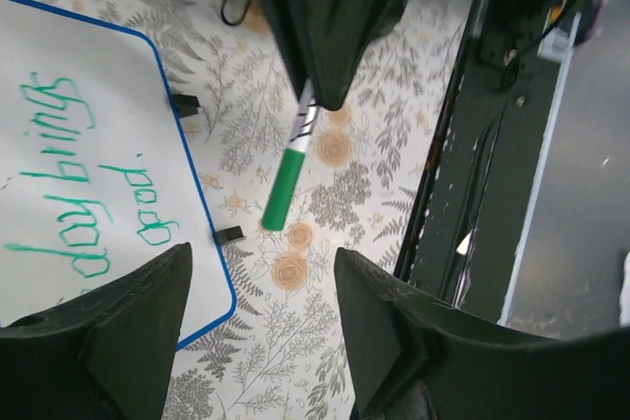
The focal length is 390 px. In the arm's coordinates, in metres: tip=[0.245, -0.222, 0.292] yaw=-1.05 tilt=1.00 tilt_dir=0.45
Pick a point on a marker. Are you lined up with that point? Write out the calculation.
Marker: pixel (284, 187)
Going straight down, the gripper lands at: (238, 258)
Offset right in the picture ≈ 0.015 m
Offset up in the picture ≈ 0.035 m
Picture right, in the arm's axes = (cos(yaw), sin(yaw)) = (cos(-1.05), sin(-1.05)) = (0.498, -0.867)
Picture up, in the arm's axes = (-sin(yaw), cos(yaw)) = (0.867, 0.498)
Move = offset right * picture right + offset up * picture up = 0.015 * (0.498, -0.867) + 0.035 * (0.867, 0.498) = (0.038, 0.004) m
Goal = tip + move = (0.245, -0.222) + (0.038, 0.004) = (0.283, -0.218) m
Length of the move = sqrt(0.038^2 + 0.004^2) = 0.038 m
Lined up (within 0.02 m)? 0.038 >= 0.02, so no
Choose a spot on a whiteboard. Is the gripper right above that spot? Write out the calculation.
Whiteboard: pixel (75, 196)
Going straight down, the gripper lands at: (238, 258)
Offset right in the picture ≈ -0.124 m
Offset up in the picture ≈ 0.046 m
Picture right, in the arm's axes = (cos(yaw), sin(yaw)) = (cos(-1.05), sin(-1.05)) = (0.498, -0.867)
Picture up, in the arm's axes = (-sin(yaw), cos(yaw)) = (0.867, 0.498)
Move = offset right * picture right + offset up * picture up = -0.124 * (0.498, -0.867) + 0.046 * (0.867, 0.498) = (-0.022, 0.130) m
Goal = tip + move = (0.245, -0.222) + (-0.022, 0.130) = (0.223, -0.092) m
Length of the move = sqrt((-0.022)^2 + 0.130^2) = 0.132 m
Lined up (within 0.02 m)? 0.132 >= 0.02, so no
